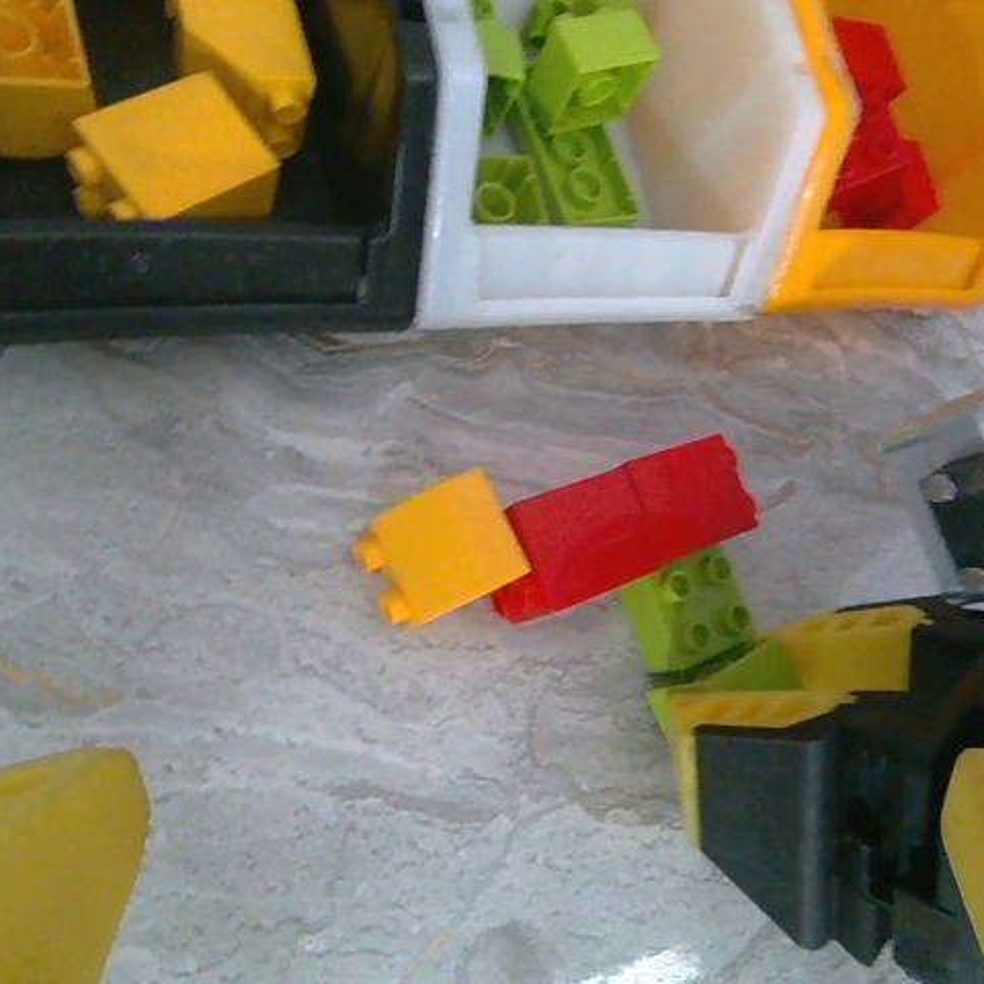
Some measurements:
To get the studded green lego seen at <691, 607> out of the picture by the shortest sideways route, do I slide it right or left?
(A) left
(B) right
B
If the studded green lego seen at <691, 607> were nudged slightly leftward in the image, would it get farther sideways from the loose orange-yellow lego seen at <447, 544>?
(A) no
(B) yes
A
